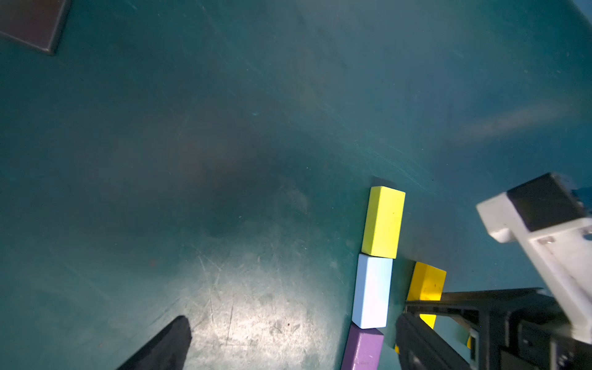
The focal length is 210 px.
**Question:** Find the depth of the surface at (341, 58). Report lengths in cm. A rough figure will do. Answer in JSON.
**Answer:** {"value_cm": 19}

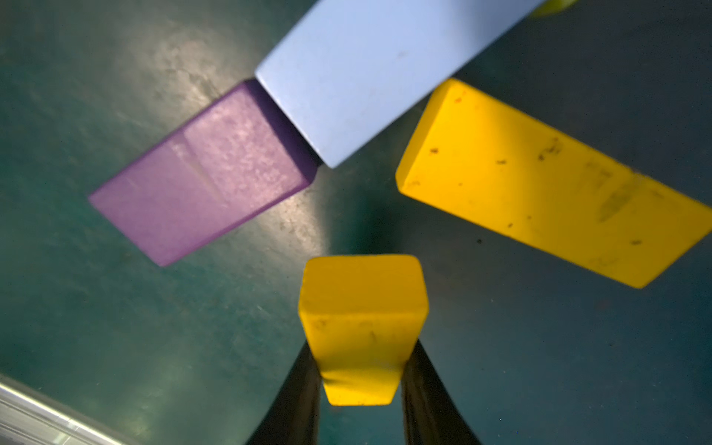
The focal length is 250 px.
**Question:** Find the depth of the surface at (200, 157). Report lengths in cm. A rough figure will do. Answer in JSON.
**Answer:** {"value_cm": 7}

